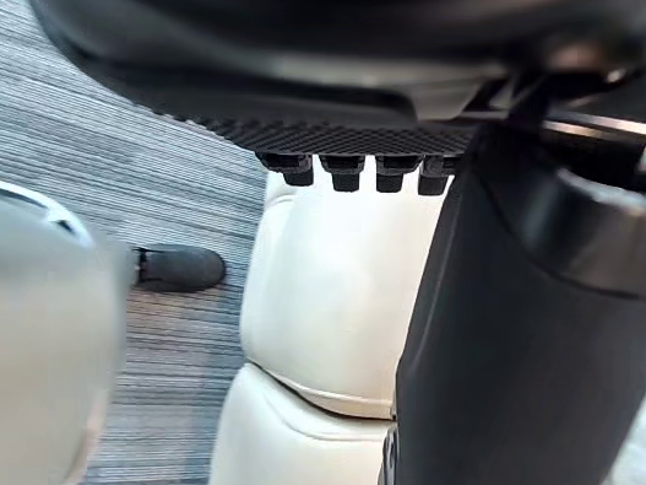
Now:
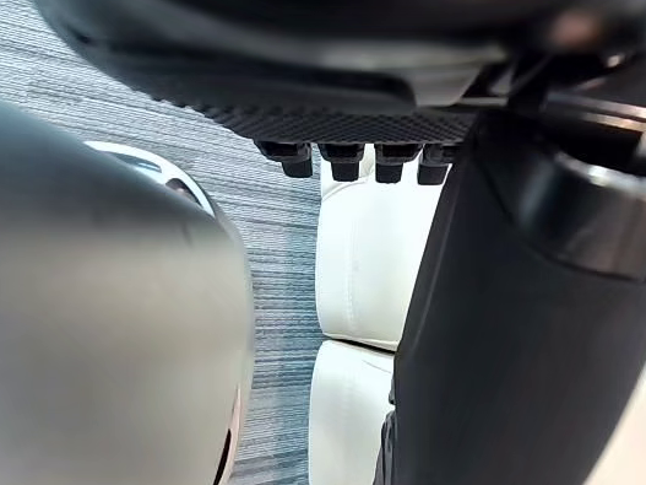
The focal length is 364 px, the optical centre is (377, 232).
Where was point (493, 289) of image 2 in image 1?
on the gripper
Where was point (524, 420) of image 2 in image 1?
on the gripper
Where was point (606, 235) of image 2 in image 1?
on the gripper
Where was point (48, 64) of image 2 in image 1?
out of view
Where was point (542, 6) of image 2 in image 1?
on the gripper
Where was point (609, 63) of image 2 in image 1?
on the gripper
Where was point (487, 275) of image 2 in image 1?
on the gripper
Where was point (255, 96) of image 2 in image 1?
on the gripper
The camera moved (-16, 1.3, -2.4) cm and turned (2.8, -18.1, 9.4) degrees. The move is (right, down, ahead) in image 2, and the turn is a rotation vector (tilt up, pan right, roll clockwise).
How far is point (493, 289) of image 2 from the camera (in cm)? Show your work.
Same point in image 1: it moves with the camera, so can't triangulate
Depth by eye ≈ 5.5 cm
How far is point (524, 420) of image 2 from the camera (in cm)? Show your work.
Same point in image 1: it moves with the camera, so can't triangulate
Depth by eye ≈ 5.7 cm
